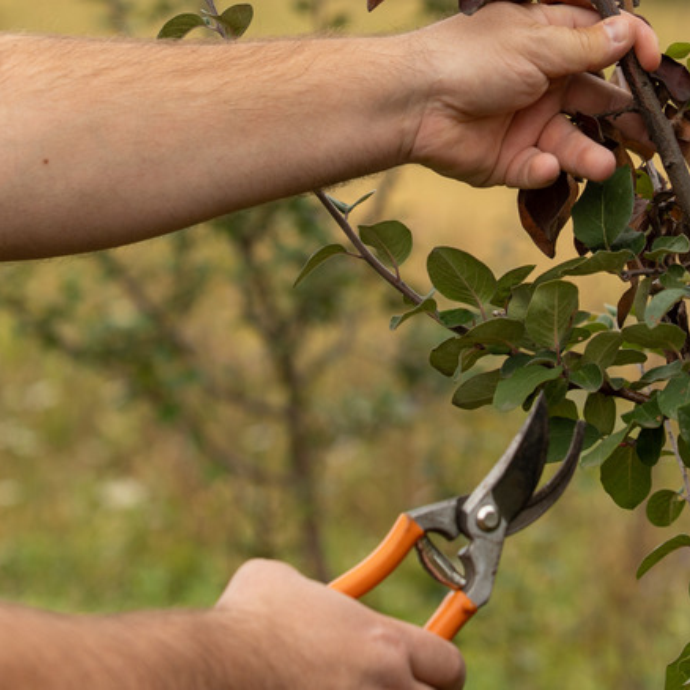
Query: If I drew a straight line from the pruning shears at (471,522) to the curved metal blade at (515,468), how long would it be? Measure in centimetres. Roughly is fine. Format: JSON
Result: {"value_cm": 4}
Query: Is the pruning shears nearer than 60 centimeters to the camera or not? Format: JSON
Result: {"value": false}
Query: How far is the curved metal blade at (515,468) from me, looking through this camera? Measure in centimetres. Roughly is fine. Format: JSON
Result: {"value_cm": 80}
Query: Check whether the distance from the camera to the point at (443,93) exceeds 100 centimeters. Format: JSON
Result: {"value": false}
Query: What is the distance between the camera and the point at (161,181)? Measure in centimetres. Roughly is fine. Format: JSON
Result: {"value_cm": 89}
Query: what is distance of the point at (180,106) to the camera
Measure in centimetres. Roughly is fine. Format: JSON
Result: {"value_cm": 89}
Query: Work out how far the point at (161,181) is from the point at (180,106). Measure in centimetres. Roughly is fine. Format: JSON
Result: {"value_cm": 4}
Query: what depth is the point at (382,142) at
Measure in centimetres. Roughly is fine. Format: JSON
Result: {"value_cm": 88}
